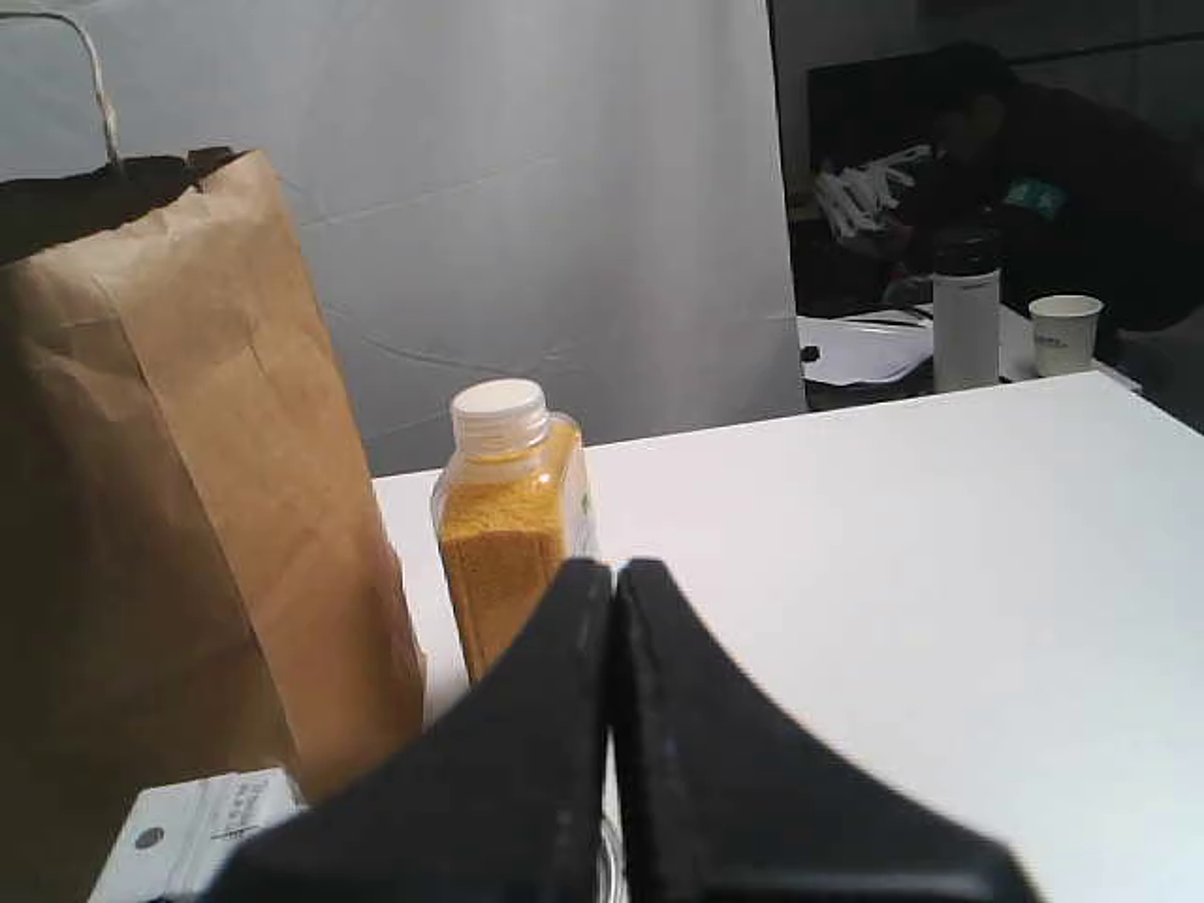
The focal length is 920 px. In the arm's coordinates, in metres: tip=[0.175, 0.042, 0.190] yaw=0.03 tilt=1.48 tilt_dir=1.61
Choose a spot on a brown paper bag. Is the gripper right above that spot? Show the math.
Brown paper bag: pixel (172, 490)
Going straight down, the gripper lands: below the picture
Error right in the picture ≈ -0.135 m
Error up in the picture ≈ 0.152 m
Picture right, in the arm's axes = (cos(yaw), sin(yaw)) = (cos(0.03), sin(0.03)) = (1.000, 0.030)
Picture up, in the arm's axes = (-sin(yaw), cos(yaw)) = (-0.030, 1.000)
Move = error right * picture right + error up * picture up = -0.135 * (1.000, 0.030) + 0.152 * (-0.030, 1.000) = (-0.140, 0.148) m
New position = tip + move = (0.175, 0.042) + (-0.140, 0.148) = (0.035, 0.190) m
Distance to move = sqrt((-0.140)^2 + 0.148^2) = 0.204 m
Lined up (within 0.02 m)? 0.204 >= 0.02, so no
